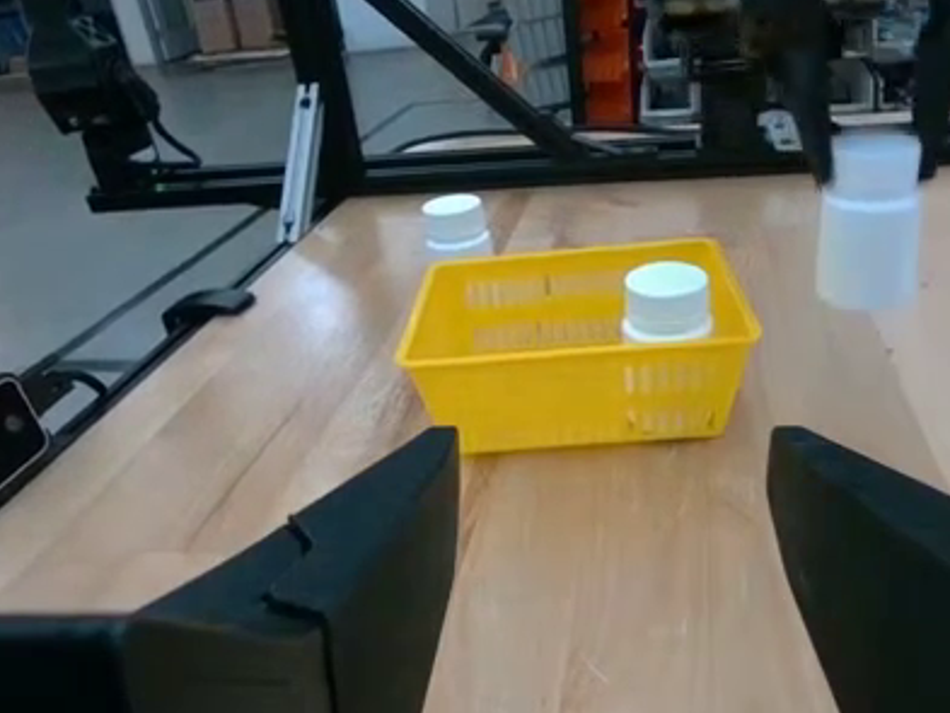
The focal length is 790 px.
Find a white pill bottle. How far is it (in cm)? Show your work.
Location: (871, 225)
Edge pixels: (864, 310), (875, 132)
Apparent size = √((875 - 864)² + (310 - 132)²) = 178 px
Actual size ≈ 7.5 cm
Depth = focal length × actual size / apparent size = 790 × 7.5 / 178 = 33.3 cm
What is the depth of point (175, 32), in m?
4.91
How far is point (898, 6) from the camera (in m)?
0.32
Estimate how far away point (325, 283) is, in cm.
56.8
